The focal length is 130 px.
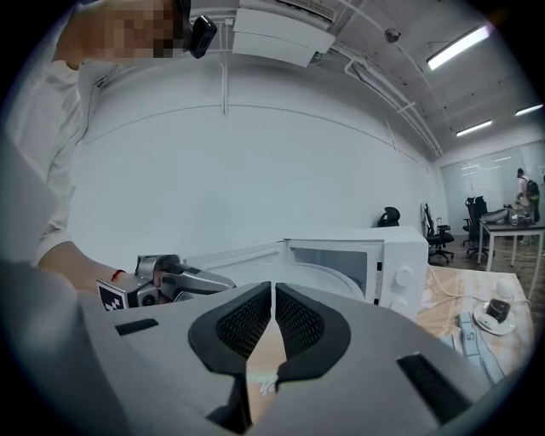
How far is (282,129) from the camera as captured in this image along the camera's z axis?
990mm

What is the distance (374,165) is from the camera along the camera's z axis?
1.33 m

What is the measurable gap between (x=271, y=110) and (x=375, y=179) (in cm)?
142.7

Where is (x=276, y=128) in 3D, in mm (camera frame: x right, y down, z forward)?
(25, -786, 976)

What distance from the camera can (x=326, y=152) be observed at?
110.6cm

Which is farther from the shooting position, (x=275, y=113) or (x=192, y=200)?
(x=275, y=113)

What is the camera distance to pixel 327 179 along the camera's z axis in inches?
42.78

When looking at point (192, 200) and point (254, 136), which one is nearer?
point (192, 200)

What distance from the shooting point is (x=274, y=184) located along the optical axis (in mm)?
942

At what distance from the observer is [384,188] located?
53.61 inches

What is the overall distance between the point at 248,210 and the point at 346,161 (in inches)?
44.11

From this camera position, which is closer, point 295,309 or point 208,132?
point 295,309

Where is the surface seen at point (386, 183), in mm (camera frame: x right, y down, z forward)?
(1525, -486, 1384)

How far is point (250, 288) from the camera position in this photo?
9.3 cm

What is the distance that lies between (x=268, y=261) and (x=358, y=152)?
1609mm

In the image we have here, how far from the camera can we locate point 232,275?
36.8 cm

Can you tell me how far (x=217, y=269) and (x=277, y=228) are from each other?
2.047ft
